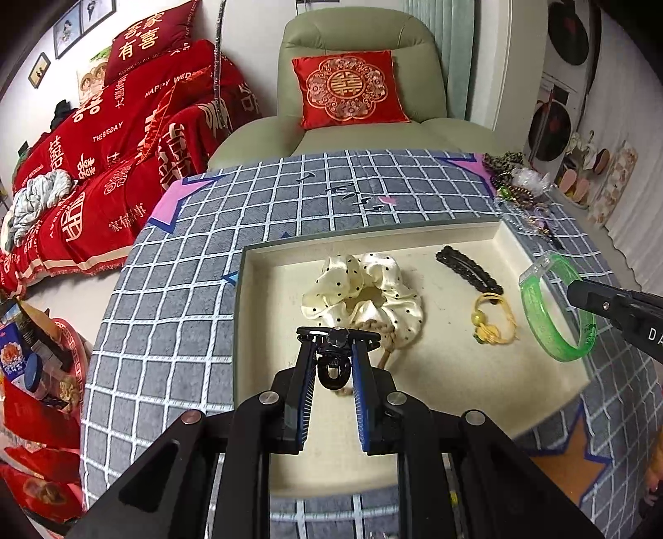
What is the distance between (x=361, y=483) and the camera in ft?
0.45

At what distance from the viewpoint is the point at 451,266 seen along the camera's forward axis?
0.24m

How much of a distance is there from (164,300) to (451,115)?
1354 millimetres

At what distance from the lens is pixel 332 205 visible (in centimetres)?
32.0

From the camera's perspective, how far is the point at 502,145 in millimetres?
608

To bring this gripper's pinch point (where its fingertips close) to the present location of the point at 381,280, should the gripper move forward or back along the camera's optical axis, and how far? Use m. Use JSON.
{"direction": "forward", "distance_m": 0.072}

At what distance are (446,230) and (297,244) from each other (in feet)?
0.52

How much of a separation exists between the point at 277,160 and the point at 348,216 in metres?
0.22

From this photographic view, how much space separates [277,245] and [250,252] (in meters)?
0.03

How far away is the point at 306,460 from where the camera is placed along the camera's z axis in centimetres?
14.9

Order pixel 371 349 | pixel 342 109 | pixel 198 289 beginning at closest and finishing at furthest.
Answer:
pixel 371 349 → pixel 198 289 → pixel 342 109

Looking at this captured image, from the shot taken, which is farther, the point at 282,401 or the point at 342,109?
the point at 342,109

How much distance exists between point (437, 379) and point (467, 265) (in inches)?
4.88

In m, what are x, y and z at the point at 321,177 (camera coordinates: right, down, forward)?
(-0.020, -0.162, 0.367)

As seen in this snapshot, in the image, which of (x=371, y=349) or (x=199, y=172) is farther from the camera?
(x=199, y=172)

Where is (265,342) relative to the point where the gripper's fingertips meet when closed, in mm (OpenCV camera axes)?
(-58, 15, 75)

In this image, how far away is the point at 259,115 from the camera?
1232mm

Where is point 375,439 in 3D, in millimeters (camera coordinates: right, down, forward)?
(12, 44, 62)

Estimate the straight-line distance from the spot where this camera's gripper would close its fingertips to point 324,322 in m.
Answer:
0.06

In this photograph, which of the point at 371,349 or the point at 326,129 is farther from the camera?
the point at 326,129

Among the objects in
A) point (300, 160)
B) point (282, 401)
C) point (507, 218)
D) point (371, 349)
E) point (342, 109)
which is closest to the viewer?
point (282, 401)

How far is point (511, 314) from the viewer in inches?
8.09

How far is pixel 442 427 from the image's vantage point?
63mm

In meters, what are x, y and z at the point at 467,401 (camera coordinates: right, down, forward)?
(0.104, 0.092, 0.166)

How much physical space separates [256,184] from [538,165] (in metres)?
1.93

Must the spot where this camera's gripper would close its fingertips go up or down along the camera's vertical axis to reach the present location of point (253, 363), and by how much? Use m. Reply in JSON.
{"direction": "down", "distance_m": 0.028}

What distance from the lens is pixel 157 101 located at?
868mm
